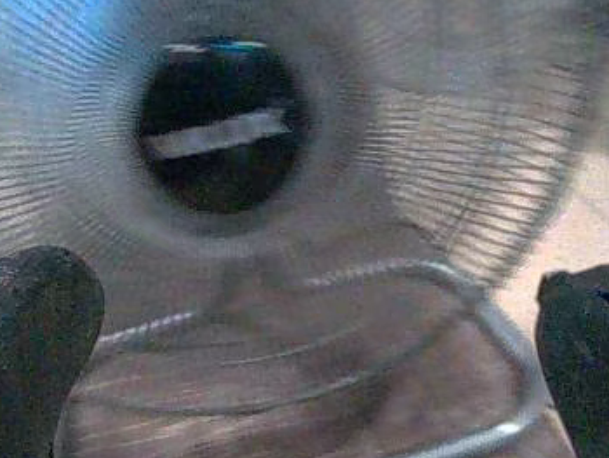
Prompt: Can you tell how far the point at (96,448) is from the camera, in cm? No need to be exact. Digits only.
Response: 52

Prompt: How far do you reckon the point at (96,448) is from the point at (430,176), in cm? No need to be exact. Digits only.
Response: 32

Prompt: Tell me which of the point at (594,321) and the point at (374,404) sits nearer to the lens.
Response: point at (594,321)

